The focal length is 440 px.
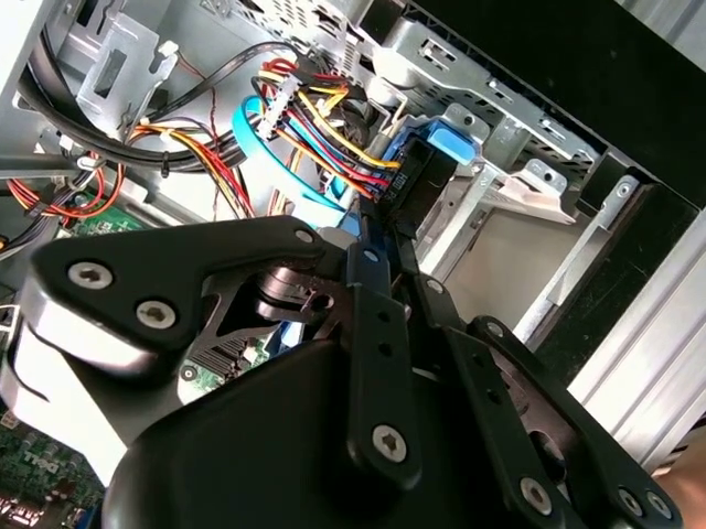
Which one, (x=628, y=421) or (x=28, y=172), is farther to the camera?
(x=628, y=421)

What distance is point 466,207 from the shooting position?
16.3 centimetres

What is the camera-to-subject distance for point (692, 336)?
1.149ft

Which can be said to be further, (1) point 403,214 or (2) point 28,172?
(2) point 28,172

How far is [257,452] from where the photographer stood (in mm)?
61

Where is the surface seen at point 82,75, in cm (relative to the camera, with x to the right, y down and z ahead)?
(-17.3, -12.0, 27.7)

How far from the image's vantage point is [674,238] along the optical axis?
0.148 metres

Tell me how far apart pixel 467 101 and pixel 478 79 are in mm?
18

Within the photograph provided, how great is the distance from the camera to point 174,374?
0.071m

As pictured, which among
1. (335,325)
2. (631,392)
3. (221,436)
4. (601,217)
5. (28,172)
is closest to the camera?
(221,436)

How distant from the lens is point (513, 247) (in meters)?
0.235

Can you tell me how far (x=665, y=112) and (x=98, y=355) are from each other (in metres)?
0.171

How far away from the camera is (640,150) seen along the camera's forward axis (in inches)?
5.60

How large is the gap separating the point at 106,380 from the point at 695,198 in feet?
0.585

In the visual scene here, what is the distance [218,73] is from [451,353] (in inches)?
10.12

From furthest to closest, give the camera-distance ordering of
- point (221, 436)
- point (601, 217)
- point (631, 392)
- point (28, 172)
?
1. point (631, 392)
2. point (28, 172)
3. point (601, 217)
4. point (221, 436)

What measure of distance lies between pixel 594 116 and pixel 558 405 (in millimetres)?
94

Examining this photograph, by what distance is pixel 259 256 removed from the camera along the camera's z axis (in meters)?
0.097

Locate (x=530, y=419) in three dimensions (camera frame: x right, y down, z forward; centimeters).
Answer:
(4.3, 3.8, 10.5)

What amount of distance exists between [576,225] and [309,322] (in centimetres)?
11.4

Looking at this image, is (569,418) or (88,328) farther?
(569,418)

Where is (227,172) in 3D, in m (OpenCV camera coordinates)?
(-0.068, -0.049, 0.238)

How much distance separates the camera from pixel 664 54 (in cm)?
13.7
